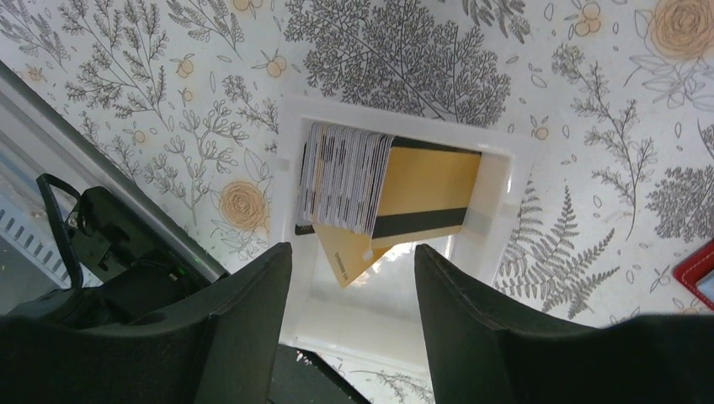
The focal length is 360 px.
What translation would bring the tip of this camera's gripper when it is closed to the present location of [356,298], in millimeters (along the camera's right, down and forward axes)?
(0, 53, 133)

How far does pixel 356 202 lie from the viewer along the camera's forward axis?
18.9 cm

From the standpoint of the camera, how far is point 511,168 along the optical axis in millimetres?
162

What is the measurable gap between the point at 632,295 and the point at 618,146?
4.14 inches

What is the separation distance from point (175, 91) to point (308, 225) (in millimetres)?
153

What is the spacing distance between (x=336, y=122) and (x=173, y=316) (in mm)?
117

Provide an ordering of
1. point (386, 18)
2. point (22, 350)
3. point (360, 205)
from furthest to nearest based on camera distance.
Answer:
point (386, 18), point (360, 205), point (22, 350)

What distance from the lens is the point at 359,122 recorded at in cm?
16.9

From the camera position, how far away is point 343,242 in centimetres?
22.3

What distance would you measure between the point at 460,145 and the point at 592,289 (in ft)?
0.556

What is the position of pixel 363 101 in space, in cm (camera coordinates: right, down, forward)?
(0.3, -7.0, 24.2)

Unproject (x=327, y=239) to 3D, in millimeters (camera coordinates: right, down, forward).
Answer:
(-18, 20, 216)

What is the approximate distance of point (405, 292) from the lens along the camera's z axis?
0.274 m

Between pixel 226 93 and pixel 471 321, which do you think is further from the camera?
pixel 226 93

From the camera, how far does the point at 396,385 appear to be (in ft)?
0.988

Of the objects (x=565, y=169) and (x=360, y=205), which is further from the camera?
(x=565, y=169)

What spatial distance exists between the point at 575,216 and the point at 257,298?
0.221m

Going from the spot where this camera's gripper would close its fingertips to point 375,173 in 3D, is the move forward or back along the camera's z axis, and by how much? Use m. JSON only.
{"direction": "forward", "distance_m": 0.034}

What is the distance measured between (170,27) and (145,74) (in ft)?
0.131

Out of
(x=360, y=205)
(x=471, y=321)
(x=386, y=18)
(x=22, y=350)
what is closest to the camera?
(x=22, y=350)

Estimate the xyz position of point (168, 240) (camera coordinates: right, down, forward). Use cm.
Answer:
(-15.8, 2.9, 30.0)

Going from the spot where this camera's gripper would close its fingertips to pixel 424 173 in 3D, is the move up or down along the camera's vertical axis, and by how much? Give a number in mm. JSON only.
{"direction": "up", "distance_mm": 36}

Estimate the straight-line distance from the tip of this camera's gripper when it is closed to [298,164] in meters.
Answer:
0.061

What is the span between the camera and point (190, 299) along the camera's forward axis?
3.53 inches

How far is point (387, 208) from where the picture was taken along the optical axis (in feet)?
0.608

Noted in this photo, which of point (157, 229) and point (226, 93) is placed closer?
point (226, 93)

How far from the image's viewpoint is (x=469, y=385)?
81 mm
